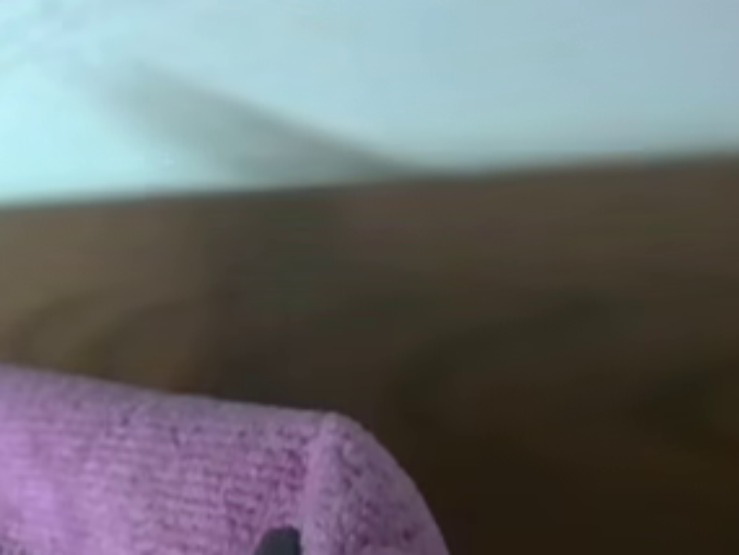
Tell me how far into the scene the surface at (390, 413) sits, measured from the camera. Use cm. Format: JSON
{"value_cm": 35.8}
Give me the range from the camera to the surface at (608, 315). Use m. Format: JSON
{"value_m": 0.331}
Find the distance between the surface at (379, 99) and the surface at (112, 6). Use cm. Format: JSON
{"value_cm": 14.7}
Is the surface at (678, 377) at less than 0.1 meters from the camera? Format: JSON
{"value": false}
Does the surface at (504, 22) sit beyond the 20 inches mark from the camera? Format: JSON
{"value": false}
